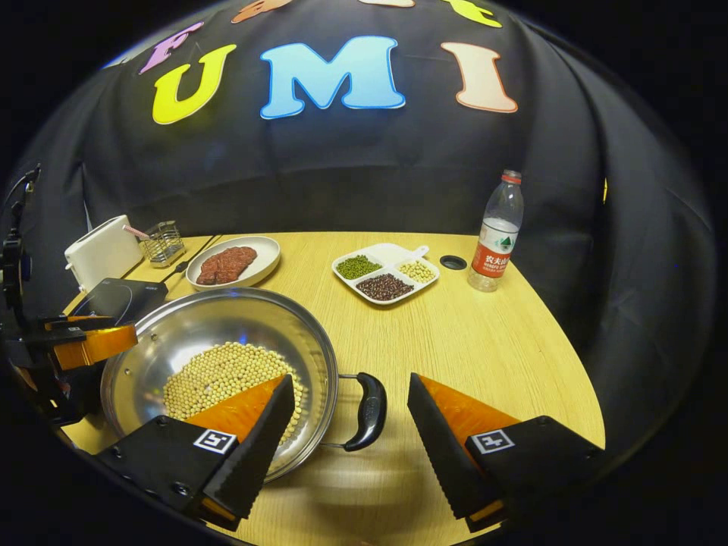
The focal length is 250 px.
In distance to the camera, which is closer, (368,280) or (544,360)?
(544,360)

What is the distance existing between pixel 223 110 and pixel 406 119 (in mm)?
479

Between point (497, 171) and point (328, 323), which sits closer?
point (328, 323)

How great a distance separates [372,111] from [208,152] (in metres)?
0.461

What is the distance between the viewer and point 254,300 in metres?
0.267

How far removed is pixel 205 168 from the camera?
1.756 ft

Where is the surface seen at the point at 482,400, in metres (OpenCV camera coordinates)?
(0.131, 0.155, 0.210)

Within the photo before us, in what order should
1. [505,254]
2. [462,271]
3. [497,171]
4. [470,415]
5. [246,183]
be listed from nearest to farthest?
[470,415]
[505,254]
[462,271]
[497,171]
[246,183]

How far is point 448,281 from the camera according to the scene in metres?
0.414

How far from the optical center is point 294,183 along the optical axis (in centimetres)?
57.1

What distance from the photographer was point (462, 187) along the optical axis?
21.36 inches

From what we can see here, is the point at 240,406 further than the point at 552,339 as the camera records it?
No

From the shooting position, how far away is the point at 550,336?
274 mm

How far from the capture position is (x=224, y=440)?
5.8 centimetres

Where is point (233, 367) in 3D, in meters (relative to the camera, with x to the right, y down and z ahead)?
(-0.151, 0.124, 0.234)

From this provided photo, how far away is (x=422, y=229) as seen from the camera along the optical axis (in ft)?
2.025

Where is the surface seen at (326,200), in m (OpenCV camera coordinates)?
(-0.094, -0.210, 0.594)

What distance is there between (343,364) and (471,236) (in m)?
0.509

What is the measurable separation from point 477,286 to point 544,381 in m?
0.214

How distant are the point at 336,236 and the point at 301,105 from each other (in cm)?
39.6

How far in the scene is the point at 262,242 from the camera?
53.5 cm

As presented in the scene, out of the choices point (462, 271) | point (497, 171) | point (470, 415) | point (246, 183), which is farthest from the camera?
point (246, 183)

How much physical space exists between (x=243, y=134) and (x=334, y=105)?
0.815 ft
